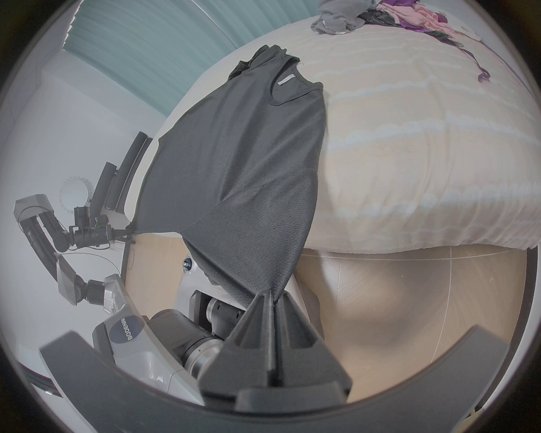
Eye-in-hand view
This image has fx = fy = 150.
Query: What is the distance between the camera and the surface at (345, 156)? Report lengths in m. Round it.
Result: roughly 0.12 m
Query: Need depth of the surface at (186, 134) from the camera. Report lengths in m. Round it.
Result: roughly 0.32 m
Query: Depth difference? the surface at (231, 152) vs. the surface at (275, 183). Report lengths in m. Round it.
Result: roughly 0.04 m
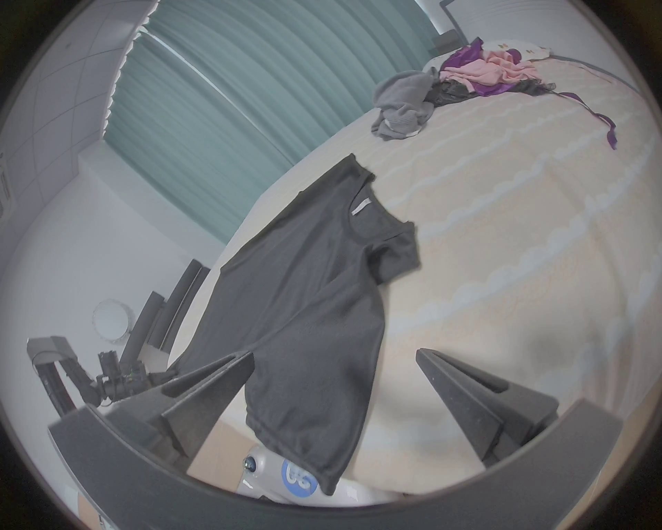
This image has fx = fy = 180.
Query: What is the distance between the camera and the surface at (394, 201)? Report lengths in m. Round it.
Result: roughly 0.21 m
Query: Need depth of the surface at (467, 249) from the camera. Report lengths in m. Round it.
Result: roughly 0.12 m
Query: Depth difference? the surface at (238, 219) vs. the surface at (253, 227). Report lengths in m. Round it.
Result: roughly 1.44 m
